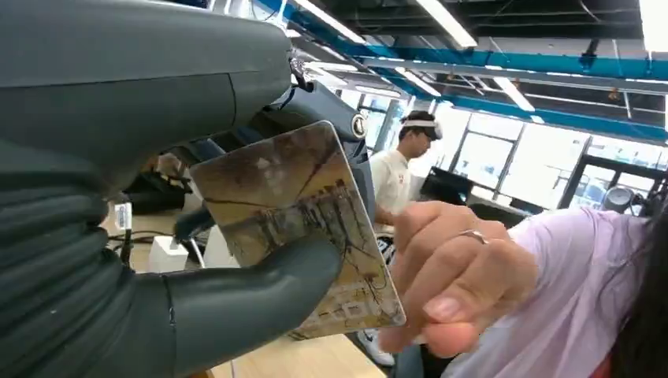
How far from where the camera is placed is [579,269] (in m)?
0.485

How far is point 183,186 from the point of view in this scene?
2.742 feet

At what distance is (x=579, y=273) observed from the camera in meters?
0.485

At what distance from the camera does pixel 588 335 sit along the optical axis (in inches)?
18.44
